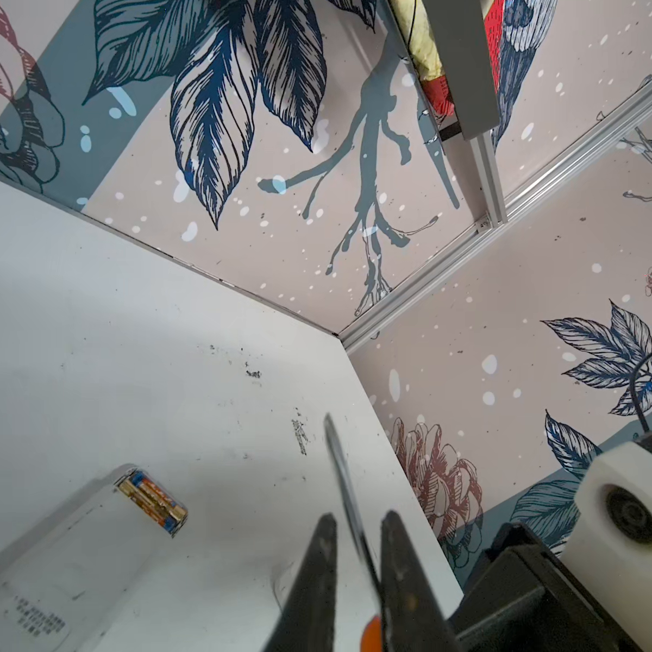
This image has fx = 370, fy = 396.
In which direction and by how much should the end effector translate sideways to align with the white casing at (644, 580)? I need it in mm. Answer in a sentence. The side offset from the fingertips to the white casing at (644, 580) works out to 108 mm to the right.
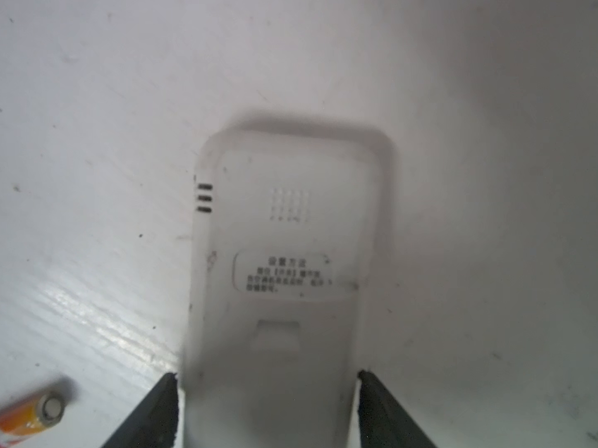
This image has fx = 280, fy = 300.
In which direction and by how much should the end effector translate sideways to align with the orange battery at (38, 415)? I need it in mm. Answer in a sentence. The side offset from the fingertips to the orange battery at (38, 415) works out to 76 mm to the left.
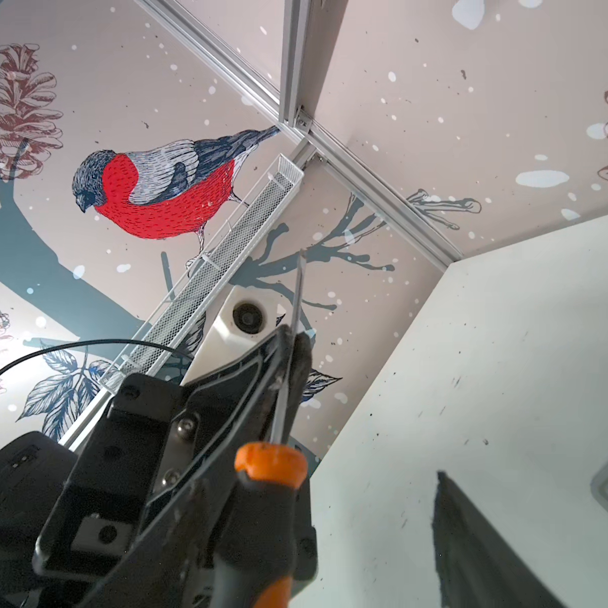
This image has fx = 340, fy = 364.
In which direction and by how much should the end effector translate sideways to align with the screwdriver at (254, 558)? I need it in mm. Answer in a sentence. The side offset from the fingertips to the screwdriver at (254, 558) works out to 14 mm to the left.
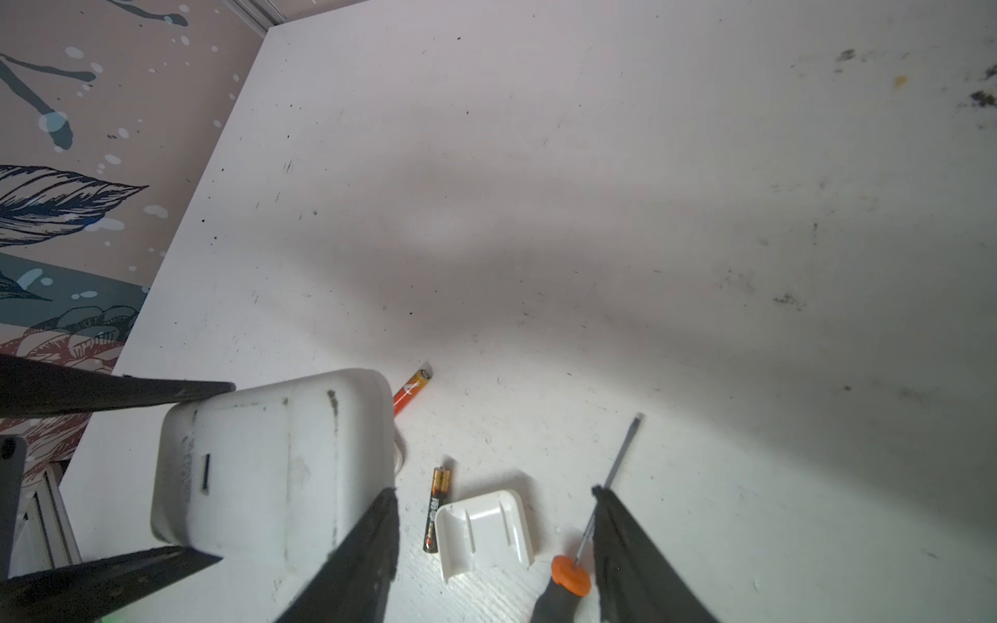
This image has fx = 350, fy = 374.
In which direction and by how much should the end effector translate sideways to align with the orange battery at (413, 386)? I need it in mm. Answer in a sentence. The side offset from the fingertips to the orange battery at (413, 386) works out to 55 mm to the left.
